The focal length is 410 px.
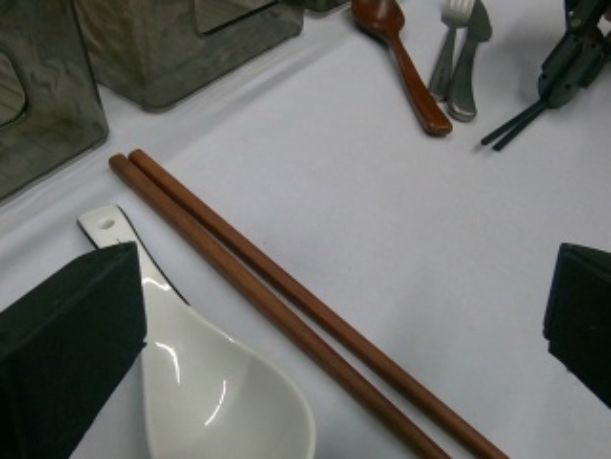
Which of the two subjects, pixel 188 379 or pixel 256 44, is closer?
pixel 188 379

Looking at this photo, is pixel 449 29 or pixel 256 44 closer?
pixel 256 44

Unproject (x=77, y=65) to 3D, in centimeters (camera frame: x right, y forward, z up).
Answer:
(-9.6, 17.3, 6.9)

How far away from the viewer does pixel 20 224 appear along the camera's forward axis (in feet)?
0.550

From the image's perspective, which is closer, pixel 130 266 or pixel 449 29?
pixel 130 266

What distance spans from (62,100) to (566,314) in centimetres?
19.5

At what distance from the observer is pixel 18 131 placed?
0.540ft

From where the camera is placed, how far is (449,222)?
0.194 metres

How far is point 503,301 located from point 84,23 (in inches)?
9.30

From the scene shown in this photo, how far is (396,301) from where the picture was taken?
0.163 meters

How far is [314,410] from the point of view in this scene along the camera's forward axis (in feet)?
0.433

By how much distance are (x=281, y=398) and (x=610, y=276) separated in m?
0.093

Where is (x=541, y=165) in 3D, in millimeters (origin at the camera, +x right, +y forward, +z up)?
(134, 233, 36)

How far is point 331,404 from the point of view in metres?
0.134

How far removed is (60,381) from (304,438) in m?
0.072

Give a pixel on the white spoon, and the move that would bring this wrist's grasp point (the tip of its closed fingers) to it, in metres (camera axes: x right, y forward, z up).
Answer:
(216,393), offset (-0.039, 0.020, -0.046)

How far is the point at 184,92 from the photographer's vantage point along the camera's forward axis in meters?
0.231

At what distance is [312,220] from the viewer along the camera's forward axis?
18.6 cm
